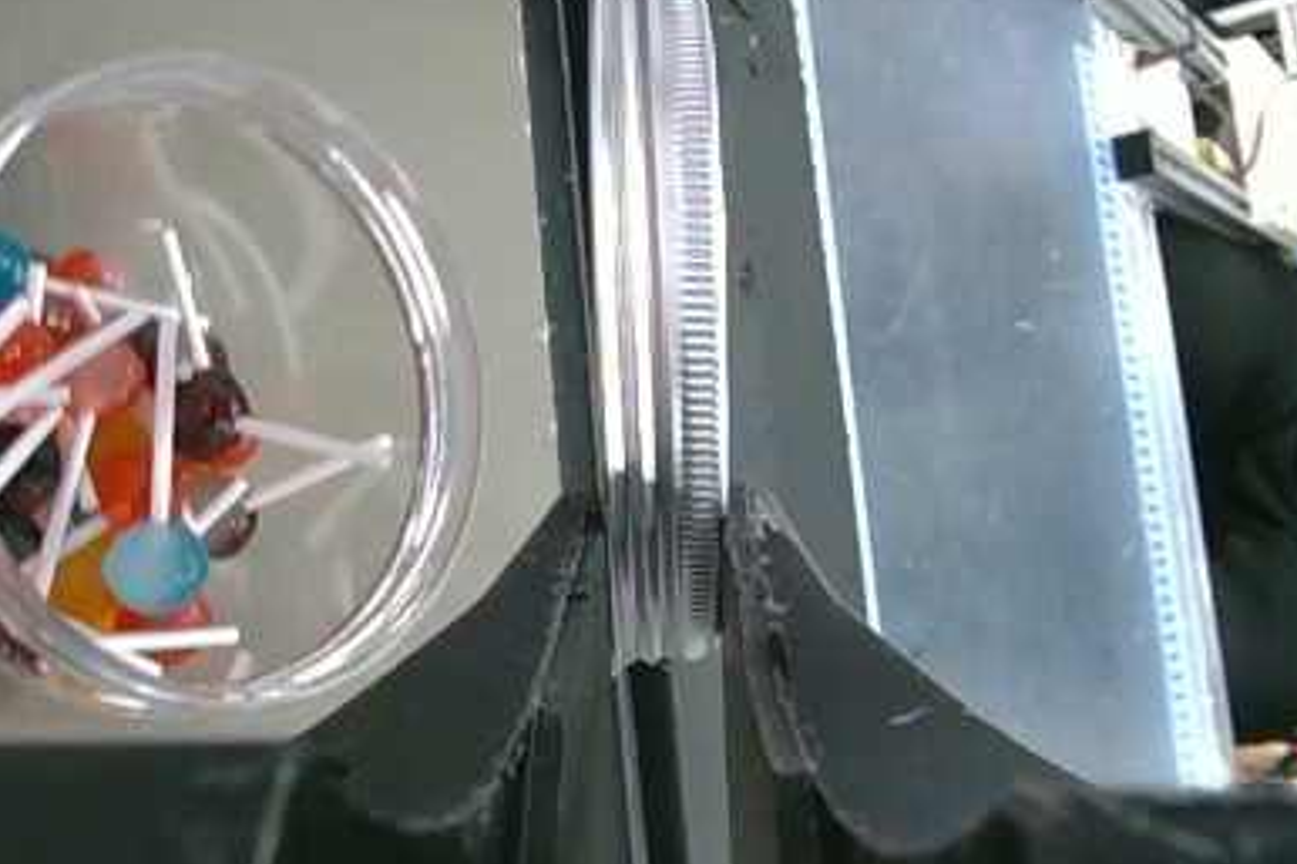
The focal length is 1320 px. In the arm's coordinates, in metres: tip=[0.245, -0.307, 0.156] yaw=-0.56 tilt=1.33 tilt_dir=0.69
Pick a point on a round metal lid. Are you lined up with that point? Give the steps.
Round metal lid: at (656, 109)
Going straight down, the gripper lands at: (221, 586)
Offset right in the picture ≈ -0.025 m, after correcting for the viewing angle (in raw pixels, the point is right of the landing spot)
Offset up in the picture ≈ 0.035 m
Picture right, in the arm's axes = (cos(yaw), sin(yaw)) = (cos(-0.56), sin(-0.56)) = (0.847, -0.531)
Picture up, in the arm's axes = (-sin(yaw), cos(yaw)) = (0.531, 0.847)
Move = offset right × picture right + offset up × picture up = -0.025 × (0.847, -0.531) + 0.035 × (0.531, 0.847) = (-0.003, 0.043) m
Goal = tip + move = (0.245, -0.307) + (-0.003, 0.043) = (0.242, -0.264) m
Length of the move = √((-0.003)² + 0.043²) = 0.043 m
Lined up (within 0.02 m)? 0.043 ≥ 0.02, so no
